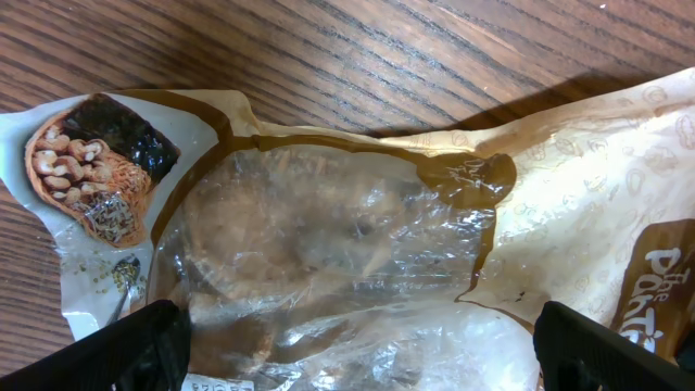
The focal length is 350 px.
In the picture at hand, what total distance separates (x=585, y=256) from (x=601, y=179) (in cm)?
2.3

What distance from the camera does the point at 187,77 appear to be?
0.335 feet

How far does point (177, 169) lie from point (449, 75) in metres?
0.09

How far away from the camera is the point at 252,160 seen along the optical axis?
10.4 centimetres

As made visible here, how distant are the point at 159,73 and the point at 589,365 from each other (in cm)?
12.9

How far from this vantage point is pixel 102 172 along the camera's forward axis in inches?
3.65

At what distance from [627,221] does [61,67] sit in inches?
6.59

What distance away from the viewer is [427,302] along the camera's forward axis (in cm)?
10.2

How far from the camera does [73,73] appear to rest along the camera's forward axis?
0.319 ft

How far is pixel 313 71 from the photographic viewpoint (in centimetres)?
10.8

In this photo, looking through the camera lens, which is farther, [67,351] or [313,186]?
[313,186]

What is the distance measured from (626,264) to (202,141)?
0.13 meters

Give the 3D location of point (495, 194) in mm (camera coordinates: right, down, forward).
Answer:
(41, -1, 99)

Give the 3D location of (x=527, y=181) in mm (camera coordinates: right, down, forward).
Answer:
(50, -4, 99)

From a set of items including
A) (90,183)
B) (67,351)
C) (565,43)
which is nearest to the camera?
(67,351)

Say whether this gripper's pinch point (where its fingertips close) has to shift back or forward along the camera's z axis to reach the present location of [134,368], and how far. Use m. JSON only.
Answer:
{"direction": "back", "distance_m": 0.017}

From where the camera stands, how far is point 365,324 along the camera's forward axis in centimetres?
9.8

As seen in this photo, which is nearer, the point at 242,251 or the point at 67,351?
the point at 67,351

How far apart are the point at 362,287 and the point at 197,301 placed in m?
0.04

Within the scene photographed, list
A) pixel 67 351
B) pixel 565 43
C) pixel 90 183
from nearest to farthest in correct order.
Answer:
pixel 67 351
pixel 90 183
pixel 565 43

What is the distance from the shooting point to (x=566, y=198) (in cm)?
10.0

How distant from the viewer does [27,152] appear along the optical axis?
91mm

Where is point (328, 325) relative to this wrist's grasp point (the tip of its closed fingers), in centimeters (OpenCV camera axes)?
(-0.5, 0.1, 0.0)

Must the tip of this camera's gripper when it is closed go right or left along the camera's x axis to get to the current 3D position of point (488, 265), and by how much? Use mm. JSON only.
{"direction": "right", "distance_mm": 42}

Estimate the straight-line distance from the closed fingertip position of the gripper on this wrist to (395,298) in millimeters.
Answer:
16

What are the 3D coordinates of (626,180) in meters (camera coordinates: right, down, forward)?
(0.080, -0.005, 0.101)

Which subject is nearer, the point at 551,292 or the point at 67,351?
the point at 67,351
